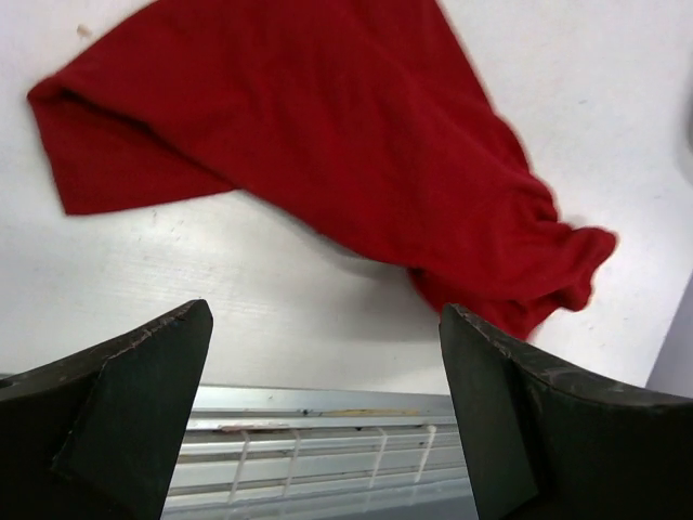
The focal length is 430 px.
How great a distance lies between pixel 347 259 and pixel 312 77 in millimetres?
142

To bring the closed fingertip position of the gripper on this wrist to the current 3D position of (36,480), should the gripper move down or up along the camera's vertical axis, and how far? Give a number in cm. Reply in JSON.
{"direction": "down", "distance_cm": 1.8}

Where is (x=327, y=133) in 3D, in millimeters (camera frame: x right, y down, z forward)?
(-8, -94, 307)

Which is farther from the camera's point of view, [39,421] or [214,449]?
[214,449]

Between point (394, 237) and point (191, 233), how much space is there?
0.153m

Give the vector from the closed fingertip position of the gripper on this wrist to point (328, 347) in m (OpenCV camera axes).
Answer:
(-0.003, 0.056, 0.221)

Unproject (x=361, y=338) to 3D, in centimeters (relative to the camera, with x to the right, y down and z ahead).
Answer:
(2.1, 6.7, 38.5)

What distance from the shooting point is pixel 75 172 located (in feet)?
0.801

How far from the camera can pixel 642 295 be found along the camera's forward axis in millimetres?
611

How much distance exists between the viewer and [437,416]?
47.4 centimetres

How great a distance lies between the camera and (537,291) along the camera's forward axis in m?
0.408

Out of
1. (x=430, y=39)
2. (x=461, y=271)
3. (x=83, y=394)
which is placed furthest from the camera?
(x=461, y=271)

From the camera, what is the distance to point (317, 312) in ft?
1.169

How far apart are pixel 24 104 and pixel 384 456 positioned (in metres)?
0.423

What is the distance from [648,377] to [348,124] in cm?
69.5

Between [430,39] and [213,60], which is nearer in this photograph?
[213,60]

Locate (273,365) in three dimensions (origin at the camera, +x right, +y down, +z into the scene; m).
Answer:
(-0.053, 0.083, 0.349)

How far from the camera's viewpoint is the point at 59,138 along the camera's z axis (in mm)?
236

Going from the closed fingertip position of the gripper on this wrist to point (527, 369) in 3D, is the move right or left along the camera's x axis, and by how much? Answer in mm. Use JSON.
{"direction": "right", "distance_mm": 43}

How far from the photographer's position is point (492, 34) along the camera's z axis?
1.200ft

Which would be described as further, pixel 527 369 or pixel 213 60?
pixel 213 60

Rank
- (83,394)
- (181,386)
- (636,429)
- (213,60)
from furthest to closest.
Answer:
(213,60) > (181,386) > (83,394) > (636,429)

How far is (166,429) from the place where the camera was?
11.4 cm

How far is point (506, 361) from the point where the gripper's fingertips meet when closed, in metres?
0.072

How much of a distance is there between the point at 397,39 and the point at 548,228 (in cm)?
23.9

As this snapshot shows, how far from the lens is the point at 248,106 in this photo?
28.5 centimetres

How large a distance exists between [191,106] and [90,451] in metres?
0.228
